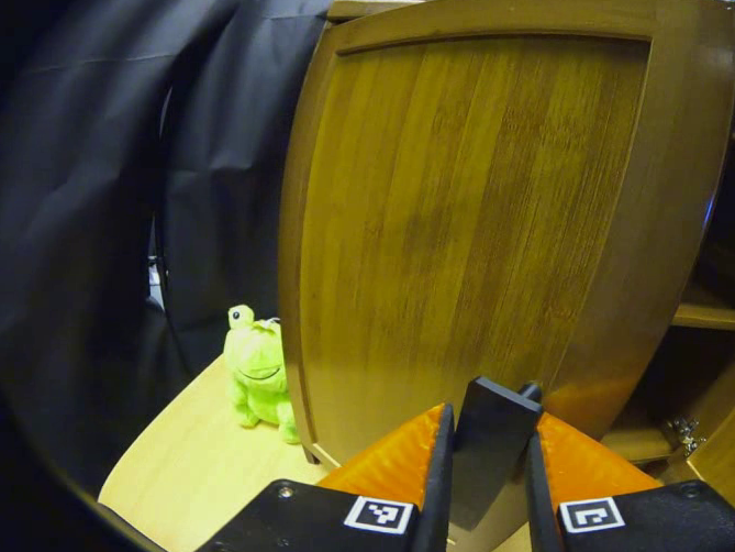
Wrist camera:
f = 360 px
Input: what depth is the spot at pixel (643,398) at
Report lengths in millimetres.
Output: Approximately 412 millimetres
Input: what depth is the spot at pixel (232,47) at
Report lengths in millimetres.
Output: Approximately 480 millimetres
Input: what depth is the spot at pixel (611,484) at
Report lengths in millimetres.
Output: Approximately 62 millimetres
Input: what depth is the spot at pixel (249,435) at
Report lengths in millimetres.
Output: Approximately 456 millimetres
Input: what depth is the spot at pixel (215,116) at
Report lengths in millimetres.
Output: Approximately 523 millimetres
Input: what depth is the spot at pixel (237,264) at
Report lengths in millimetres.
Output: Approximately 672 millimetres
